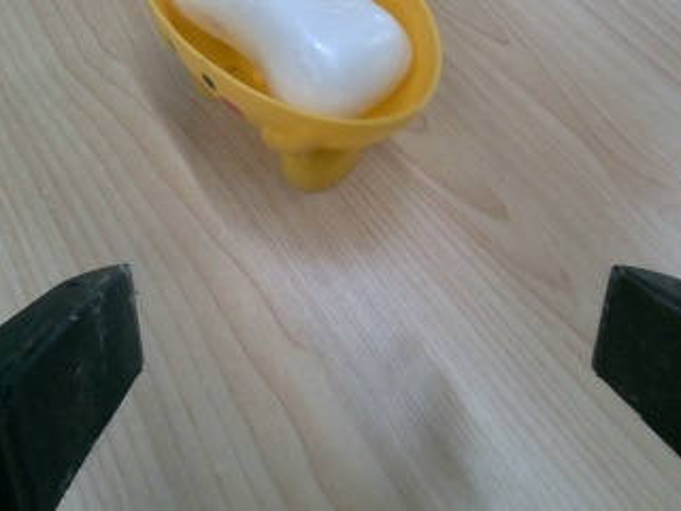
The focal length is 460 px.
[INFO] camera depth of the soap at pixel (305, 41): 14.5 cm
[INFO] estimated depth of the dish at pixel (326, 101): 14.3 cm
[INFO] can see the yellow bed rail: no
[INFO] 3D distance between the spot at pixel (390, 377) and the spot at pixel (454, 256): 5.2 cm
